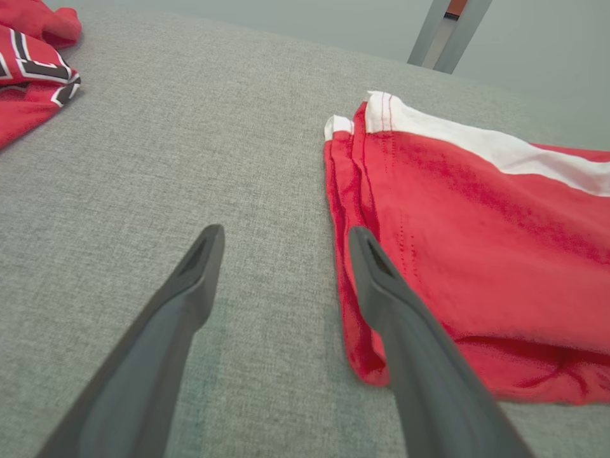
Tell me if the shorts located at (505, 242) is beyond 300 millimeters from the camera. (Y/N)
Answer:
N
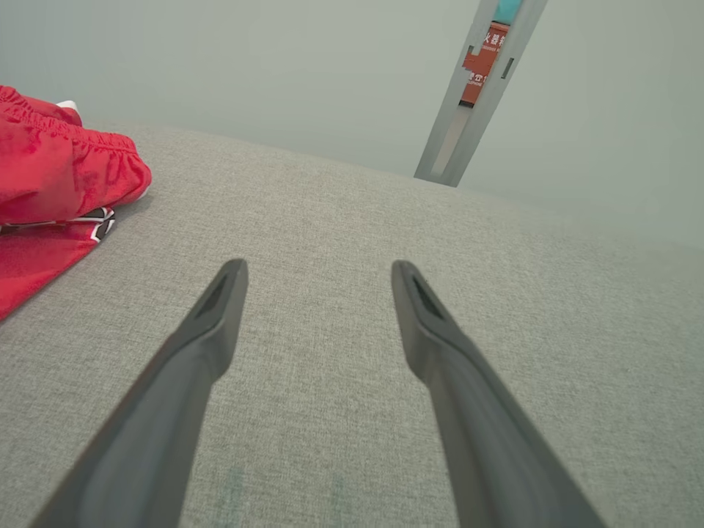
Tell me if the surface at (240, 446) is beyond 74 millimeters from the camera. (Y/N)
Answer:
Y
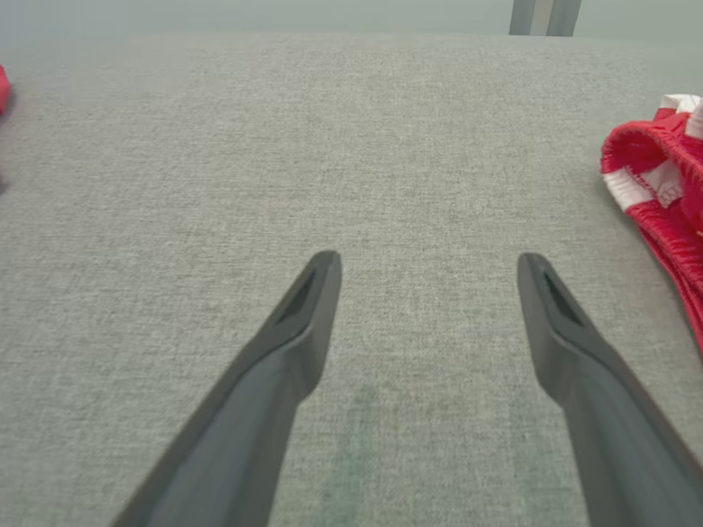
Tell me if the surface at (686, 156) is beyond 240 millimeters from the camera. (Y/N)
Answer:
N
